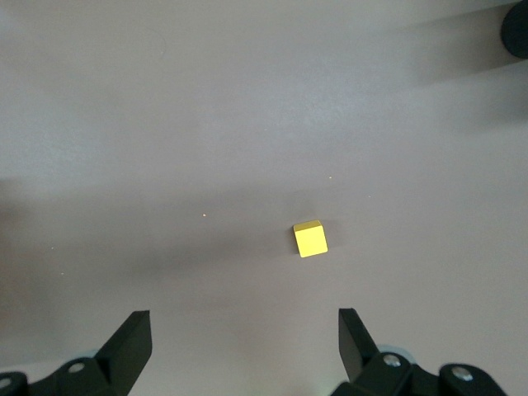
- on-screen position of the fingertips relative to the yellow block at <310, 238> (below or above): Below
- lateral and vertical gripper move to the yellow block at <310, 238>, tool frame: Right 92 mm and down 55 mm
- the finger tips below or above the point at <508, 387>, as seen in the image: Above
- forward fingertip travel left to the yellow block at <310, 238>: 389 mm
